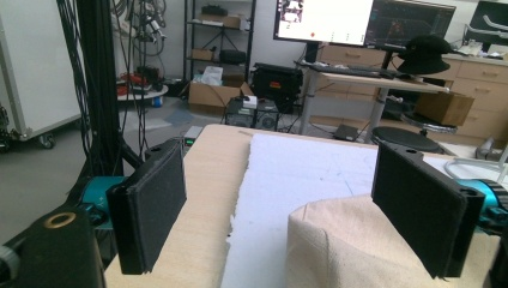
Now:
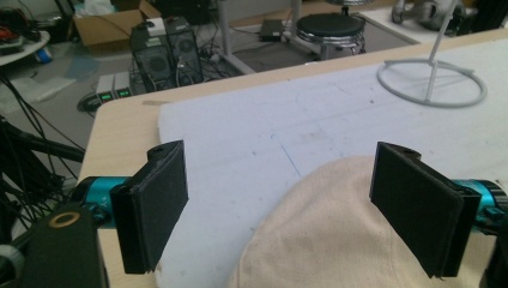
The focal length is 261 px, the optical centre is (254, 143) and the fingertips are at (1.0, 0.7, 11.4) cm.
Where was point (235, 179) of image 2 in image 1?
[303, 188]
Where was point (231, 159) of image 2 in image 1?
[302, 176]
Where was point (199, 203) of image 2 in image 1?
[272, 192]
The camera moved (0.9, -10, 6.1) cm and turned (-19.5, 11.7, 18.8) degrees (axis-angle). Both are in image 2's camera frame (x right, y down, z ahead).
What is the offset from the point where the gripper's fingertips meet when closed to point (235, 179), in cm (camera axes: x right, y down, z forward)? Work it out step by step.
Same point in image 1: (303, 188)
Lens distortion: small
With the camera's turn undone = (303, 188) rotated by (19.5, -11.7, -18.8) degrees = (247, 90)
Parallax in y = 90 - 179 = -89 px
Pixels from centre = 90 - 143 = -53 px
Depth = (focal length * move down - pixels from centre * move ahead) / parallax = (261 * (-10) - (-53) * 6.1) / (-89) = (-2610 - (-323.3)) / (-89) = -2286.7 / (-89) = 25.7 cm
Right of the camera = (x - centre x) * depth / focal length = (235 - 254) * 25.7 / 261 = -1.9 cm
Down from the camera = (y - centre y) * depth / focal length = (179 - 143) * 25.7 / 261 = 3.5 cm
Offset = (right, down, depth) - fingertips = (-1.9, 3.5, 25.7) - (1.0, 0.7, 11.4) = (-2.9, 2.8, 14.3) cm
Between the fingers? no
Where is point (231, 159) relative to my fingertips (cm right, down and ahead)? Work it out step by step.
Same point in image 1: (302, 176)
Lens distortion: small
With the camera's turn undone = (302, 176) rotated by (19.5, -11.7, -18.8) degrees = (242, 79)
Parallax in y = 79 - 159 = -80 px
Pixels from centre = 79 - 143 = -64 px
Depth = (focal length * move down - pixels from centre * move ahead) / parallax = (261 * (-10) - (-64) * 6.1) / (-80) = (-2610 - (-390.4)) / (-80) = -2219.6 / (-80) = 27.7 cm
Right of the camera = (x - centre x) * depth / focal length = (231 - 254) * 27.7 / 261 = -2.4 cm
Down from the camera = (y - centre y) * depth / focal length = (159 - 143) * 27.7 / 261 = 1.7 cm
Offset = (right, down, depth) - fingertips = (-2.4, 1.7, 27.7) - (1.0, 0.7, 11.4) = (-3.4, 1.0, 16.3) cm
Between the fingers? no
